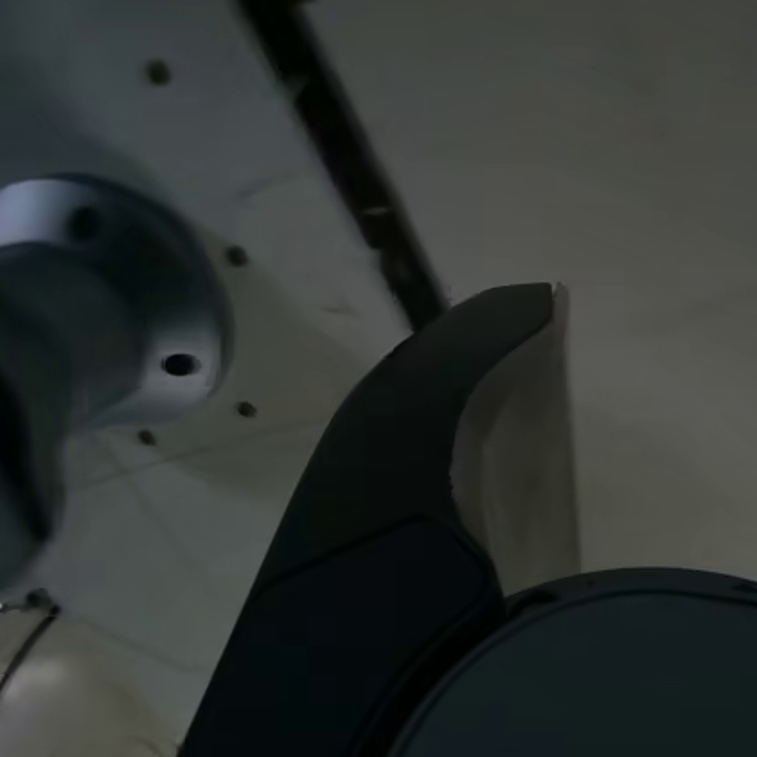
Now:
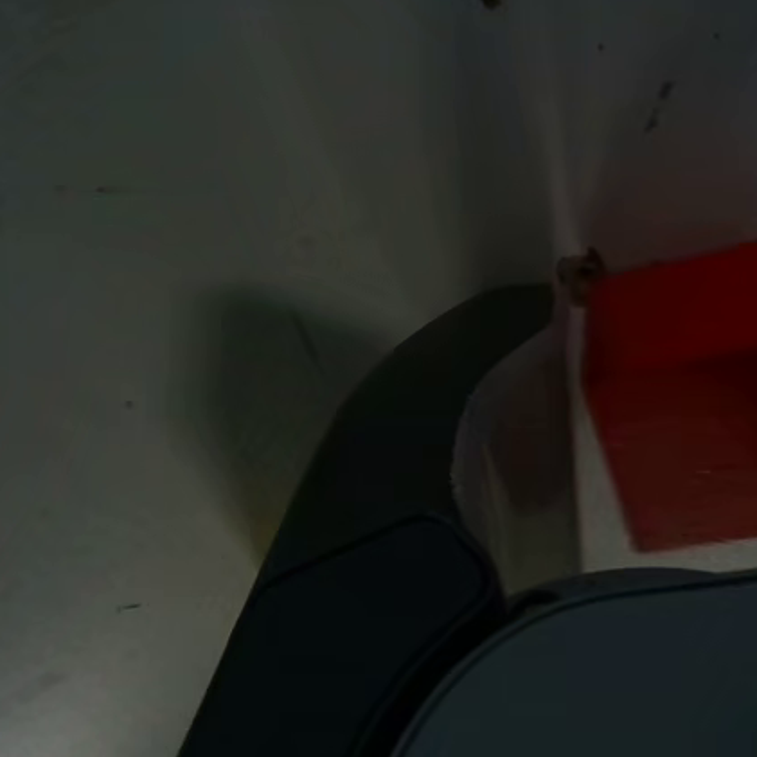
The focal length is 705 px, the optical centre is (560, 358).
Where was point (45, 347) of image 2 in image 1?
out of view
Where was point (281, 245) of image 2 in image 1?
out of view
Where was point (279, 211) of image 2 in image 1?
out of view
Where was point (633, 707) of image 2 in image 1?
on the gripper
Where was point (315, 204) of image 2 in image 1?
out of view
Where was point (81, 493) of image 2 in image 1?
out of view
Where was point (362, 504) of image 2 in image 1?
on the gripper
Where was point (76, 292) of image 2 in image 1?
out of view
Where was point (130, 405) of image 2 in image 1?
out of view
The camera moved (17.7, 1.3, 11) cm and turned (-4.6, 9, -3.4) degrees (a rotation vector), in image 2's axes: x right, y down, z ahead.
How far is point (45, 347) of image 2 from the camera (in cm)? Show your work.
In image 1: out of view, so can't triangulate
Depth by eye ≈ 16.1 cm
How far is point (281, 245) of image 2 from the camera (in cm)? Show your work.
In image 1: out of view, so can't triangulate
Depth by eye ≈ 14.4 cm
